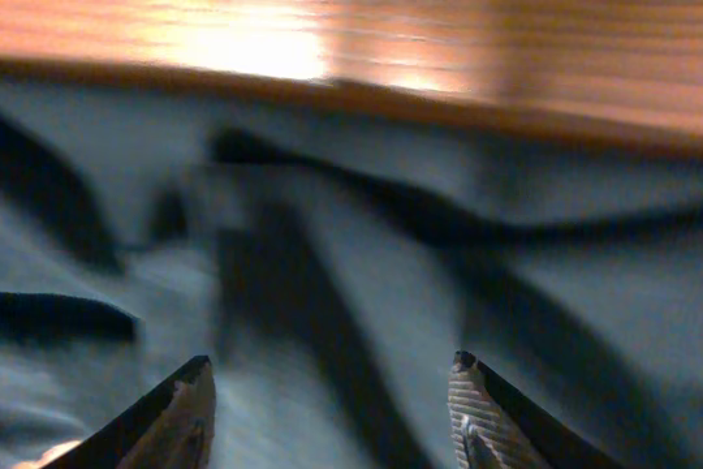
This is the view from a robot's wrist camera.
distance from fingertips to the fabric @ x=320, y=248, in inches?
1.7
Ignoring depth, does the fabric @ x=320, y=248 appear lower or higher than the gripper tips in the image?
higher
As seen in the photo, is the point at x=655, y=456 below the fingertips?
yes
